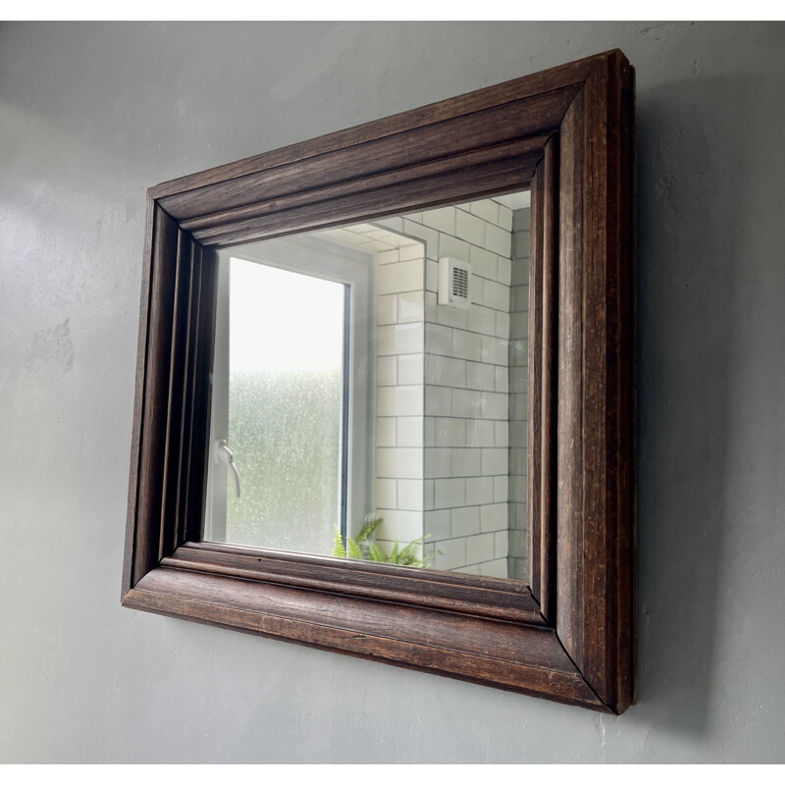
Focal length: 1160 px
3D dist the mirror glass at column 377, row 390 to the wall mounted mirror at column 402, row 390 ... 0.031 metres
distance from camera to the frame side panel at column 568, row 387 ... 0.916 metres
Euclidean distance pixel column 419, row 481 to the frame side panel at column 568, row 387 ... 0.179 metres
